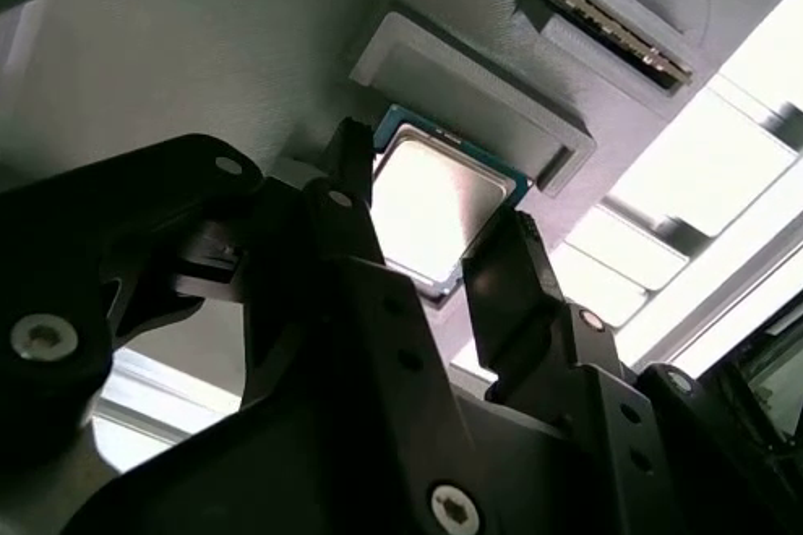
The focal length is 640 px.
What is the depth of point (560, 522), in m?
0.07
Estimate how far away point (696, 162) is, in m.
0.17
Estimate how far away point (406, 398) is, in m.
0.07
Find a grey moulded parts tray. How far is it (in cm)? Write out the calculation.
Position in the image: (414, 65)
Edges: (371, 40), (582, 165)
Size in the image = √((582 − 371)² + (165 − 40)²) = 245 px
Real size ≈ 5.7 cm
Distance from the camera = focal length × real size / size in the image = 640 × 5.7 / 245 = 14.9 cm
